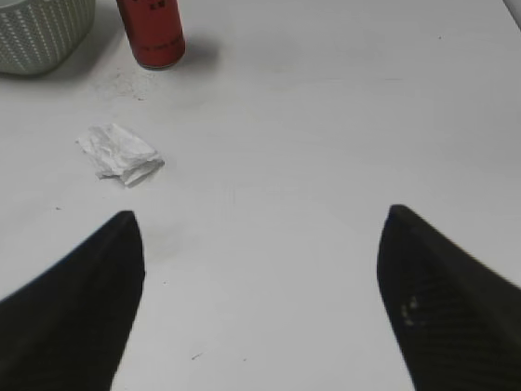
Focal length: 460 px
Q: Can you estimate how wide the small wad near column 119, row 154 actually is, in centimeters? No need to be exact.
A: 4 centimeters
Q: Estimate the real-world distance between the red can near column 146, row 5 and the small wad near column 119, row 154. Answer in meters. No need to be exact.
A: 0.13 meters
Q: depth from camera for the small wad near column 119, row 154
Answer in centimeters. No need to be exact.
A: 38 centimeters
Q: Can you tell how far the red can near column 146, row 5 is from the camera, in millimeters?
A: 402 millimeters
